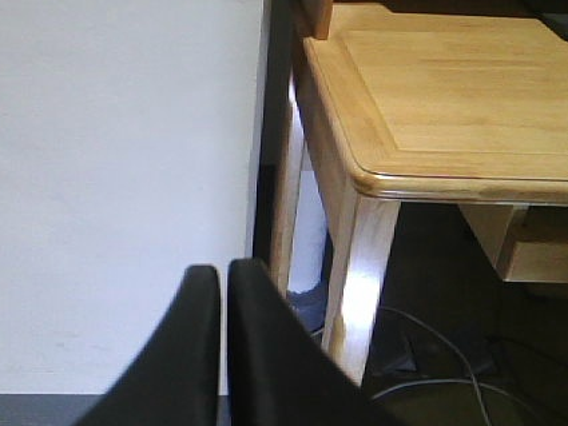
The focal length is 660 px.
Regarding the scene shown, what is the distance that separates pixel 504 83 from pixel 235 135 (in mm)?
319

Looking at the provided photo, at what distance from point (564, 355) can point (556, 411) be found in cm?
15.9

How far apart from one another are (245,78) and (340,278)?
11.27 inches

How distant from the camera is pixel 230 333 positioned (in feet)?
0.35

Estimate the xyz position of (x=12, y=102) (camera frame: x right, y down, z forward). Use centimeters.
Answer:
(-33.1, -13.4, 77.8)

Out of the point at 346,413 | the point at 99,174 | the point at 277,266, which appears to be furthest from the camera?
the point at 277,266

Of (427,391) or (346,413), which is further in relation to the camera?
(427,391)

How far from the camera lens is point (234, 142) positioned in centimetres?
84.3

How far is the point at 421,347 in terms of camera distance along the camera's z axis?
4.697 feet

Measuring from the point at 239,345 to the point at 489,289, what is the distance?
62.10 inches

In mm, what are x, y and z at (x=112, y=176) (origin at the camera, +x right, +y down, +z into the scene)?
(-224, -46, 856)

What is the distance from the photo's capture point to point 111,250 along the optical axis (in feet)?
3.04

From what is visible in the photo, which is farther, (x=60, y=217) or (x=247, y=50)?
(x=60, y=217)

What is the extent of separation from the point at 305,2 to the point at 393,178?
0.38m

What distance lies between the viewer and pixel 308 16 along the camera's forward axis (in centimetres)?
81.1

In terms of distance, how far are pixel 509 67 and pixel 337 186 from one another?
26.8 cm

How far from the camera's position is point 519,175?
0.56 meters

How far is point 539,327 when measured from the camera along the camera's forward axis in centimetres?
151.7

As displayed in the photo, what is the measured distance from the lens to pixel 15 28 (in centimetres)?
72.4

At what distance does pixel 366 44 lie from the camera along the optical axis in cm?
77.6

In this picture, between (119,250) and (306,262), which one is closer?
(119,250)

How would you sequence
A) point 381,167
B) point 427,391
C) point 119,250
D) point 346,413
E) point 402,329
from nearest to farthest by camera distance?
point 346,413
point 381,167
point 119,250
point 427,391
point 402,329

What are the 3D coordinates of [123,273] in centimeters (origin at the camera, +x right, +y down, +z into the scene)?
(-23.0, 8.7, 95.3)
